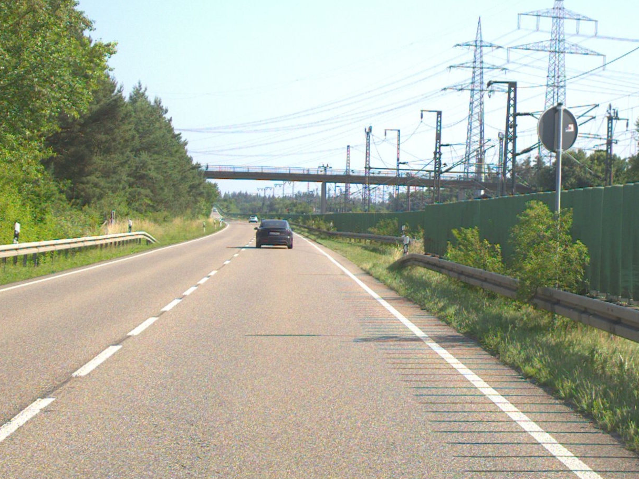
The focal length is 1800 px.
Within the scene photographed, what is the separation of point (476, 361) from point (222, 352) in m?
2.88

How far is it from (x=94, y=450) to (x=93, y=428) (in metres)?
1.19

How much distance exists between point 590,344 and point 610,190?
2188mm

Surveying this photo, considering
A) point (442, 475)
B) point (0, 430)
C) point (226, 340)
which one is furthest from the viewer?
point (226, 340)

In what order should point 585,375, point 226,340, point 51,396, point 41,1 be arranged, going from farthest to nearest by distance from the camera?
point 41,1, point 226,340, point 585,375, point 51,396

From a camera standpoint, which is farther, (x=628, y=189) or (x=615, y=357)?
(x=628, y=189)

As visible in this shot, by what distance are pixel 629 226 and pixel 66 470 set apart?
397 inches

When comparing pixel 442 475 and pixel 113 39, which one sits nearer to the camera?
pixel 442 475

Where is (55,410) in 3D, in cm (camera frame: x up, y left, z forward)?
(-132, 206, 1403)

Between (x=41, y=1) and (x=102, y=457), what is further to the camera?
(x=41, y=1)

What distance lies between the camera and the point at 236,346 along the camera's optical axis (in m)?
20.9

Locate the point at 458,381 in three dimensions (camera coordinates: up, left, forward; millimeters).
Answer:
(-1323, -1301, 16873)

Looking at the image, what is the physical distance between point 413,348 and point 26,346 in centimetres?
448

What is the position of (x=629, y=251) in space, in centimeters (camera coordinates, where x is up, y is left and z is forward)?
(-13, -335, 1944)

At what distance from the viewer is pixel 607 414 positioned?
13.8 m

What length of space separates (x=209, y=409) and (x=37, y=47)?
57564 millimetres

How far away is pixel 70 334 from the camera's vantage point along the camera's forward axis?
22829 millimetres

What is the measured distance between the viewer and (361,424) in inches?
527

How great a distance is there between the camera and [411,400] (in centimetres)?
1514

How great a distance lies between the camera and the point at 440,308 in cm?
2972

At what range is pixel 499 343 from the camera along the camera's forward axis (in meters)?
21.5

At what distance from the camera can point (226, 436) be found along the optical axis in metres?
12.5

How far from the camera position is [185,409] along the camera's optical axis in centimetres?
1429
